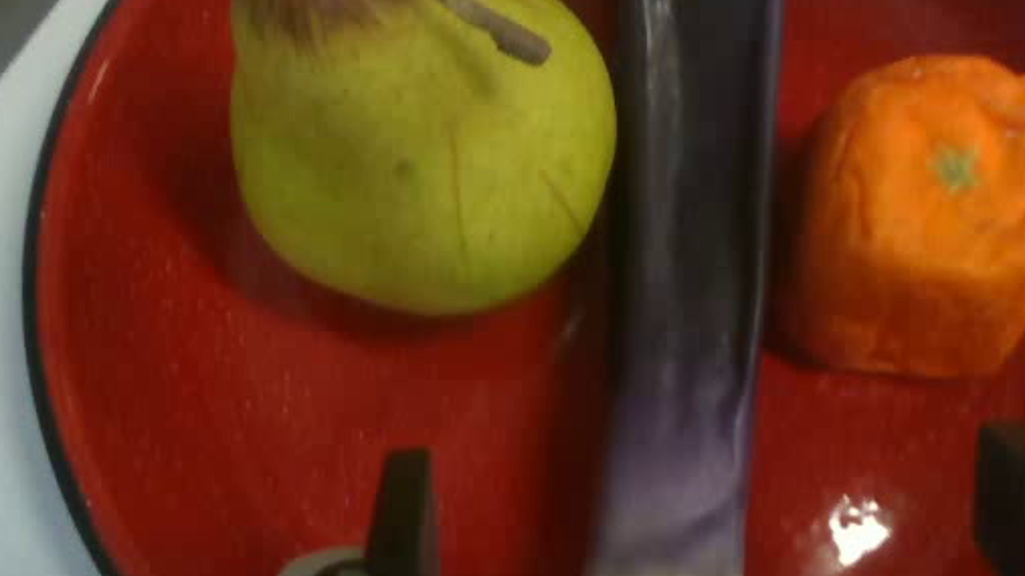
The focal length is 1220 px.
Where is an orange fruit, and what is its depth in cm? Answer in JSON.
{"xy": [933, 215], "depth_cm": 23.2}
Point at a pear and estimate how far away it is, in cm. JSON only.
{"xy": [411, 124], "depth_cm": 21.3}
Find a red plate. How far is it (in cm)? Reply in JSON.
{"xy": [209, 389], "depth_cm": 26.5}
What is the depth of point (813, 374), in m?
0.270
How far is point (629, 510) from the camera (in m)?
0.231
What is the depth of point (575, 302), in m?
0.275
